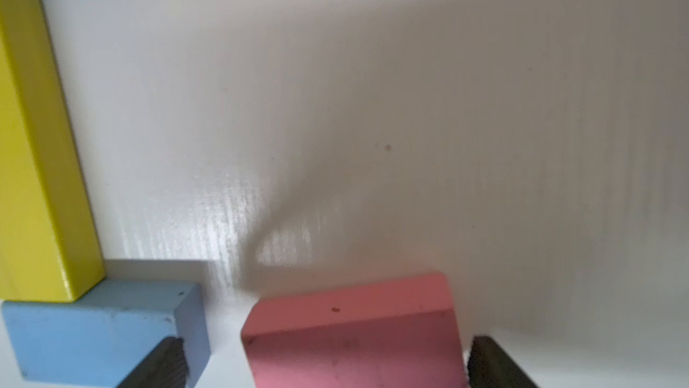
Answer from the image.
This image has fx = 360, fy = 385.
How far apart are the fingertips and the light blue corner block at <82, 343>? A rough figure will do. 3 in.
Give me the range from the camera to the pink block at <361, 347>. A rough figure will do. 4 in.
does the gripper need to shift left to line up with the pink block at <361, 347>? Nope.
